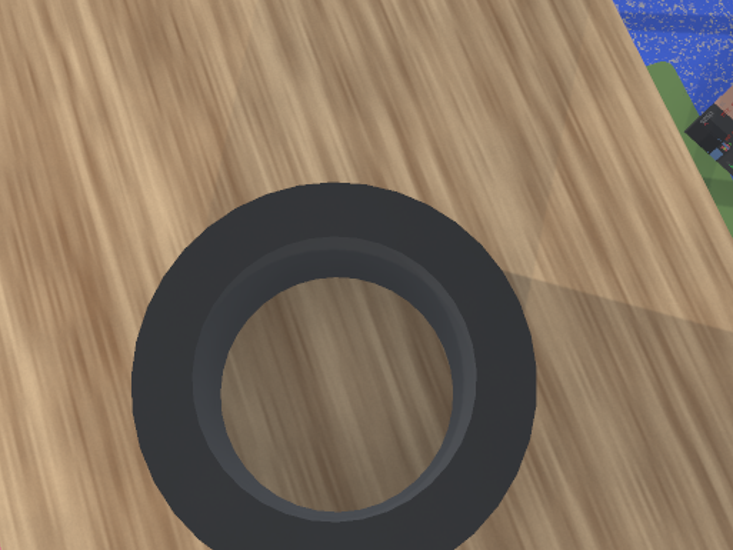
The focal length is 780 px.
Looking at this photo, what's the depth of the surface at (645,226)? Around 27.1 cm
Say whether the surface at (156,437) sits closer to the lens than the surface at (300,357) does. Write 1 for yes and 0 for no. 1
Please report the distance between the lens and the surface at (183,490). Around 20.0 cm
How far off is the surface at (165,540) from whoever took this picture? Around 24.2 cm
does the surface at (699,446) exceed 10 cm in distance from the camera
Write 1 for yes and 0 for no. 1
